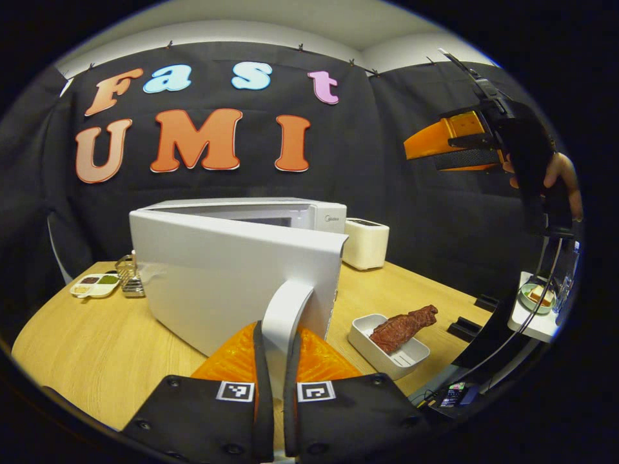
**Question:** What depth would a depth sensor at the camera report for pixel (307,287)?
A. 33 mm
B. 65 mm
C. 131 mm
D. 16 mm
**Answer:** C. 131 mm

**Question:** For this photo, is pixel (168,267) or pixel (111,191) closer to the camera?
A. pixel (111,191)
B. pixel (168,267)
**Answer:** B. pixel (168,267)

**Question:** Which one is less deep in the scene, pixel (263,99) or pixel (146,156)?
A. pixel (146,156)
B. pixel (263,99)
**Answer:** A. pixel (146,156)

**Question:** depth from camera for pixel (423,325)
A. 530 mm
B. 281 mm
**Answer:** B. 281 mm

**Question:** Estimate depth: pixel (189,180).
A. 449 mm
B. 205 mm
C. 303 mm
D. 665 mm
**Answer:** D. 665 mm

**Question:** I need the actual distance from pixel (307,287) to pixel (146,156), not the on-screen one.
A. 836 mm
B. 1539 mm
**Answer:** A. 836 mm

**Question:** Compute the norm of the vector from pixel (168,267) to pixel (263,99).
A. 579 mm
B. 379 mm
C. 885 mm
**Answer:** C. 885 mm

